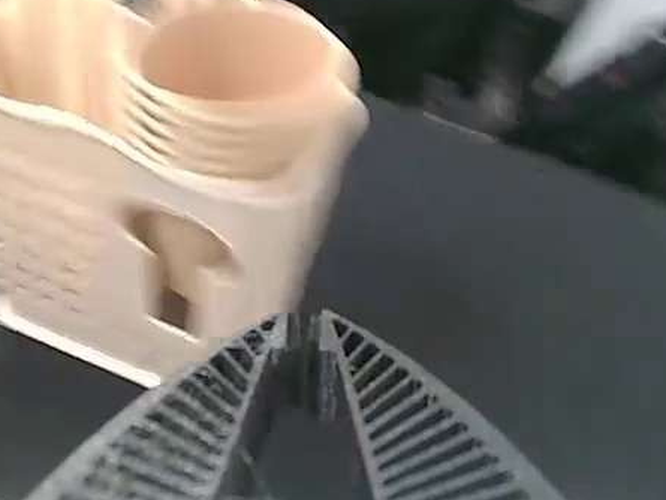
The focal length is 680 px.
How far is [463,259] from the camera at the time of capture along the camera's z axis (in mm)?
408

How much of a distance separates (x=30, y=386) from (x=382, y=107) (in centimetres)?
28.4

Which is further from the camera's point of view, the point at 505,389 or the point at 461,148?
the point at 461,148

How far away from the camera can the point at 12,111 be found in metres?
0.226

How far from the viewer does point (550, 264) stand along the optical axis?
0.416 metres

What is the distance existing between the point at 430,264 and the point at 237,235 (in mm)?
179

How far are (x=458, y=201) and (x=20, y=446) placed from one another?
279 mm

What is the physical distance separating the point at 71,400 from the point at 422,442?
0.865ft

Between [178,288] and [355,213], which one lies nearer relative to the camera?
[178,288]

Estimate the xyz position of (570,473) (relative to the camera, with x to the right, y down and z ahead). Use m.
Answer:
(0.116, 0.109, 0.339)

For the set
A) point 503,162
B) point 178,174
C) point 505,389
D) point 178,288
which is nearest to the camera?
point 178,174

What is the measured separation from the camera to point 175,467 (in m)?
0.090

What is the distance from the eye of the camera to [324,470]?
321 mm

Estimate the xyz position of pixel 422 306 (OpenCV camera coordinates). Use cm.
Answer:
(5.1, 3.2, 38.5)

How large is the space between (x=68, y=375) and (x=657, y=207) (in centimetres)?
37.8

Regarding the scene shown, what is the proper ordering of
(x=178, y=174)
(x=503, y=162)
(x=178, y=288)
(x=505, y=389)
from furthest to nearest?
(x=503, y=162) → (x=505, y=389) → (x=178, y=288) → (x=178, y=174)

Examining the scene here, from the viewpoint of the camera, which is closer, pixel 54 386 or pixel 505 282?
pixel 54 386

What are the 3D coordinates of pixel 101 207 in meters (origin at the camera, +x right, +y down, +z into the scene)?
(-0.087, -0.016, 0.257)

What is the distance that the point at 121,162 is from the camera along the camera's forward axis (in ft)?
0.768

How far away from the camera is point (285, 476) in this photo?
317 mm

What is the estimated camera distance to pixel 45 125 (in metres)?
0.227

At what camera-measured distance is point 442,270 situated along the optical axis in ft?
1.318

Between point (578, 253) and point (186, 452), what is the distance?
1.230 ft
